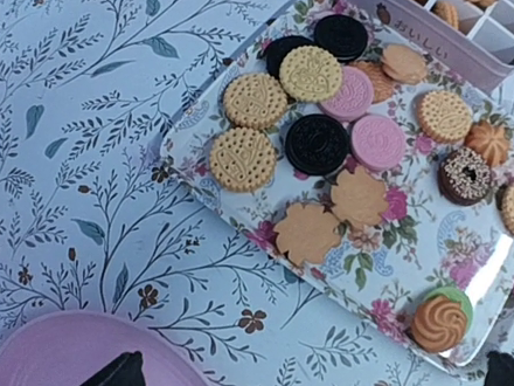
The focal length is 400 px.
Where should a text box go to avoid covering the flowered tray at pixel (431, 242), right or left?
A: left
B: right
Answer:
A: left
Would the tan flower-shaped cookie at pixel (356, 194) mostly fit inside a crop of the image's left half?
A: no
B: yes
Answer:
A: no
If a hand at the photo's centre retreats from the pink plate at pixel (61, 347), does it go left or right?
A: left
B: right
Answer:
B: right
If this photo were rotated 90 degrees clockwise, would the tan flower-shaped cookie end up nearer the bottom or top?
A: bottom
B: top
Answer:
A: bottom
